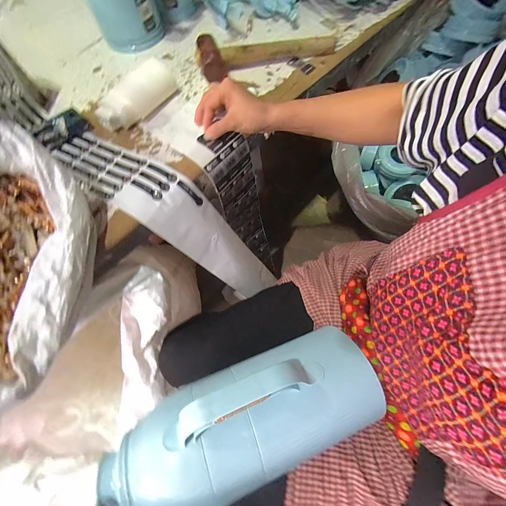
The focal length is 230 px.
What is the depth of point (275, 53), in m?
0.455
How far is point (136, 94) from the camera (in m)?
0.400
